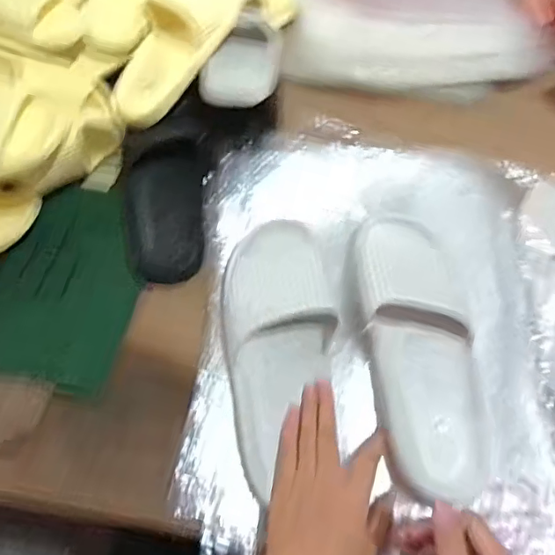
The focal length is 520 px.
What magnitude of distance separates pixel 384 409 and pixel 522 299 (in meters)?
0.18

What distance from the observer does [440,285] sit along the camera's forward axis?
0.57 m

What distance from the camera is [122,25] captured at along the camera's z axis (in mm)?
624

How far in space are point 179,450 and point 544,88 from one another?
63.2 centimetres

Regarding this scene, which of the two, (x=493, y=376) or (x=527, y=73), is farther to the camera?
(x=527, y=73)

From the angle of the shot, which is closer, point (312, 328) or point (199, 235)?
point (312, 328)

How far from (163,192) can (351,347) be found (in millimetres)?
271

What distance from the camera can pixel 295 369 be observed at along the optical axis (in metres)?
0.53

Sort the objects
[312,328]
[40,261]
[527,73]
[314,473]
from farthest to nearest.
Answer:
[527,73]
[40,261]
[312,328]
[314,473]

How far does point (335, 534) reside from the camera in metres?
0.46

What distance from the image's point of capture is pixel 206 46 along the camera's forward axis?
1.998 ft

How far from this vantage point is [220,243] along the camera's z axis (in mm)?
590

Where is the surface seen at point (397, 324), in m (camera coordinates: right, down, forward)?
(0.114, 0.037, 0.523)

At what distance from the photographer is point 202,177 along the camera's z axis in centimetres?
60.6

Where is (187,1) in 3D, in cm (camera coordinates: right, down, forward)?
(-11.7, -35.8, 61.3)

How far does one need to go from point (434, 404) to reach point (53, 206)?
0.46 m

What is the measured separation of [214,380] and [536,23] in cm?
64.9

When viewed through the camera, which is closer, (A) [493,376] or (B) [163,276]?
(A) [493,376]

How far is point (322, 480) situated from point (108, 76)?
0.50 m

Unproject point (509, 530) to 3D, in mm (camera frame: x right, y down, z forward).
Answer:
(186, 193, 486)

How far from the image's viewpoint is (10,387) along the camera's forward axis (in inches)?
21.18

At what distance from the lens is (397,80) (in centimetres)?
70.1

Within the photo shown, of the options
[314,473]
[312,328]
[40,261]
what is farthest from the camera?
[40,261]
